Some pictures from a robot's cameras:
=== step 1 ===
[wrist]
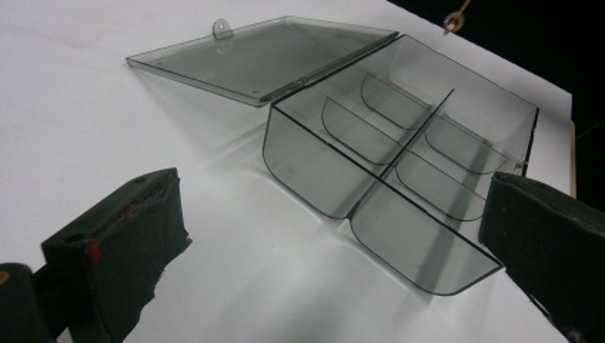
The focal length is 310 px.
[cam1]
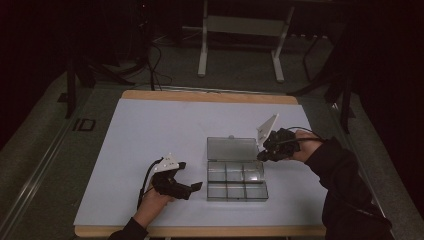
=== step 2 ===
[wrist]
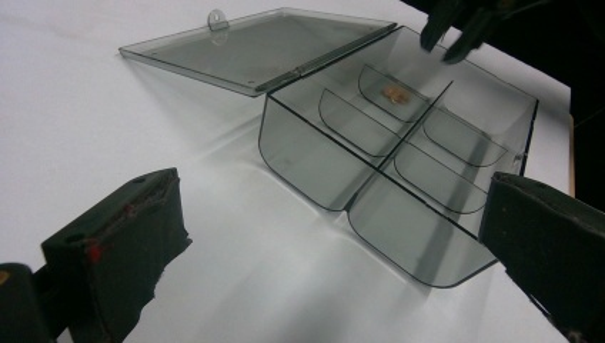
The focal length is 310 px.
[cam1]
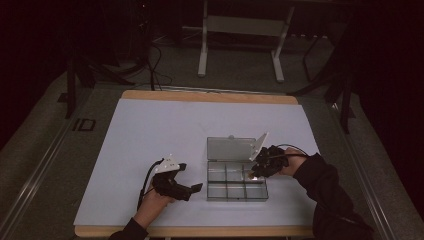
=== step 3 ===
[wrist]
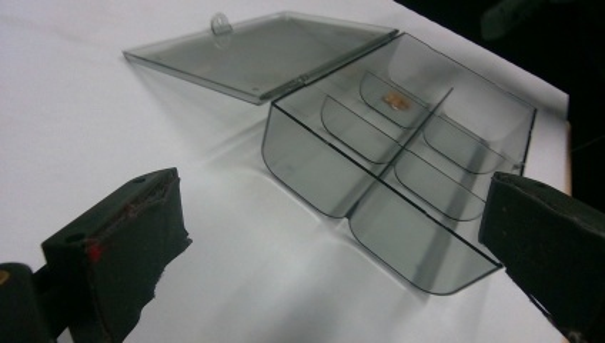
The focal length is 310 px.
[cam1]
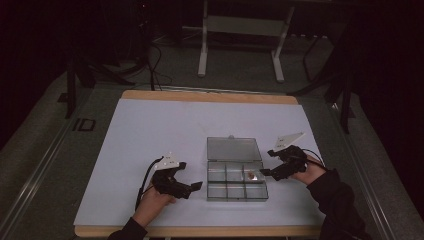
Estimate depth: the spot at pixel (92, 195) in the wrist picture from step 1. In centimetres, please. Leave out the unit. 14.4
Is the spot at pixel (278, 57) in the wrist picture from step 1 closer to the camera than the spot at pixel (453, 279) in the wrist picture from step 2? No.
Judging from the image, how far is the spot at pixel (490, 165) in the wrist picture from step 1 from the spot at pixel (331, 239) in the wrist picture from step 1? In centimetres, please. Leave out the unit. 15.9
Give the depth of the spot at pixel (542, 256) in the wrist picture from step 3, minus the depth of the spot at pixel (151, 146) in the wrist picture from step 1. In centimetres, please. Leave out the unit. -10.3
